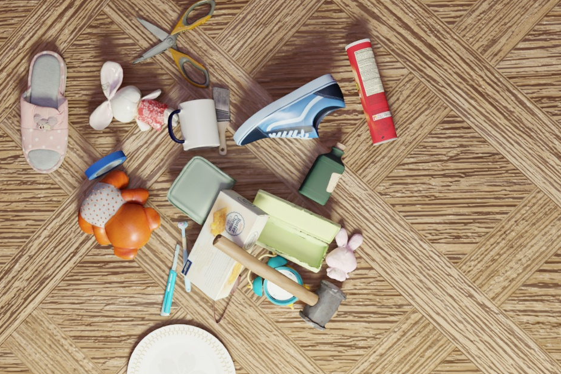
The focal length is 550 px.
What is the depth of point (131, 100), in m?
1.15
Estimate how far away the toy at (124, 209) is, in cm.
119.8
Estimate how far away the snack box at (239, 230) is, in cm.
114.7
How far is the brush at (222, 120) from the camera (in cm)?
120.4
